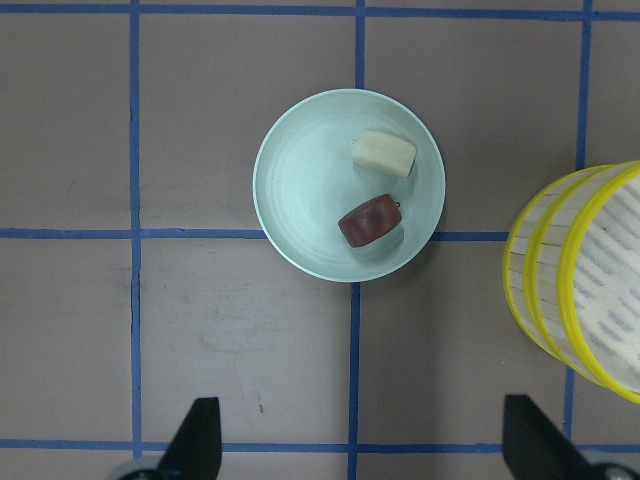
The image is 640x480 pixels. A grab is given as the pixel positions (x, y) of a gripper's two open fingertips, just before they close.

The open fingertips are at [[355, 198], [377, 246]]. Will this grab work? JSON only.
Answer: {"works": true}

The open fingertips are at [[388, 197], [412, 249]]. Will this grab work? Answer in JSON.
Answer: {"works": false, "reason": "finger_hits_object"}

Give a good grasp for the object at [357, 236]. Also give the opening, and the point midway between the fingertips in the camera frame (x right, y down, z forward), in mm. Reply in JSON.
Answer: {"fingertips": [[355, 197], [381, 245]], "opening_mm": 58, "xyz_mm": [49, -22, 494]}

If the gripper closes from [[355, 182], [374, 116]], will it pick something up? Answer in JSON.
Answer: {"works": true}

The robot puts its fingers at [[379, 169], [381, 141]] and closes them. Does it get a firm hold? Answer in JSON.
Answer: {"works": false, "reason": "too_narrow"}

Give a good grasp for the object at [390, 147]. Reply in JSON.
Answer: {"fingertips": [[370, 180], [390, 129]]}

